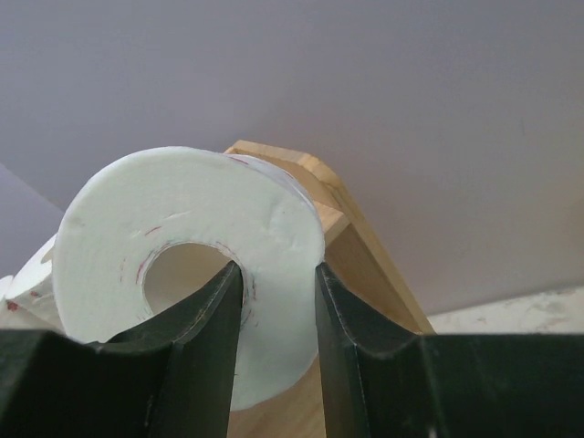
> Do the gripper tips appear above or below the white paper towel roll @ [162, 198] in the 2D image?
The gripper tips appear below the white paper towel roll @ [162, 198] in the 2D image.
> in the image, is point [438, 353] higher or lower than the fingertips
In the image, point [438, 353] appears lower than the fingertips.
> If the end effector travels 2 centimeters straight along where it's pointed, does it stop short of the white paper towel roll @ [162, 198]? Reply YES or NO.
NO
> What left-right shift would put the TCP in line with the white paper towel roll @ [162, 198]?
Something like 1.6 inches left.
